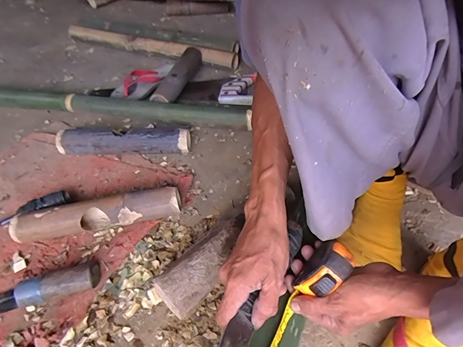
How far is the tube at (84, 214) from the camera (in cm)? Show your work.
Edge pixels: (8, 231), (180, 199)
Real size ≈ 30.5 cm
Size in pixels = sqrt((180 - 8)^2 + (231 - 199)^2) = 175 px
Focal length ≈ 310 px
Depth = focal length * real size / size in pixels = 310 * 30.5 / 175 = 54.0 cm
